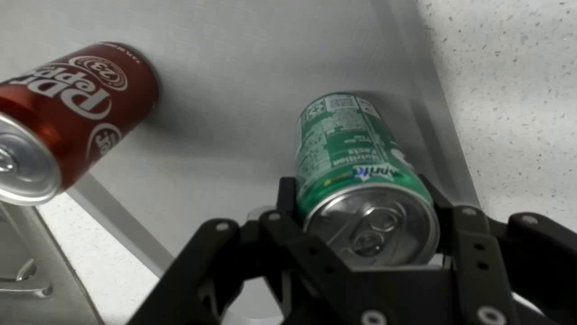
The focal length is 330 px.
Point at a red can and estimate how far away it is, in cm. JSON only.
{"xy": [85, 99], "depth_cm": 16.9}
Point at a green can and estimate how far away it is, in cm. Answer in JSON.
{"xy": [349, 139], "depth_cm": 14.9}
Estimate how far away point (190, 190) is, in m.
0.288
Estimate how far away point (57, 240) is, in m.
0.350
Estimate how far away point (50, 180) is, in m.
0.156
